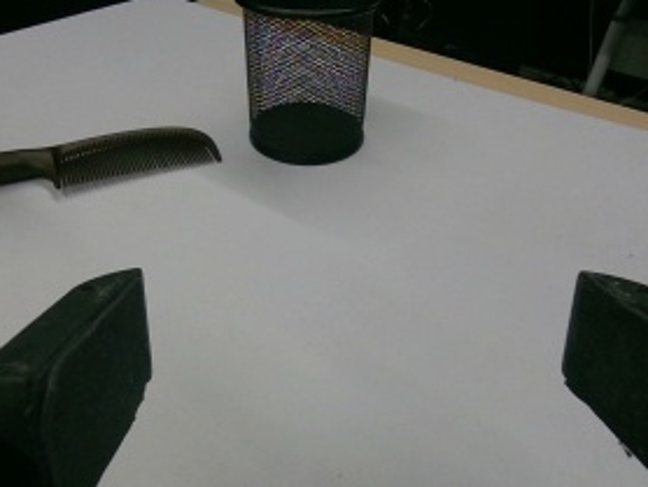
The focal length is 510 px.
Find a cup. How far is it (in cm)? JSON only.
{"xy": [306, 19], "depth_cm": 27.6}
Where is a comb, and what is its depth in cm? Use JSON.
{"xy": [103, 159], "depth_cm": 32.8}
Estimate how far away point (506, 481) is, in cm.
18.8
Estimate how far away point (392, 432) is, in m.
0.20
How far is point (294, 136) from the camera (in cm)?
33.0
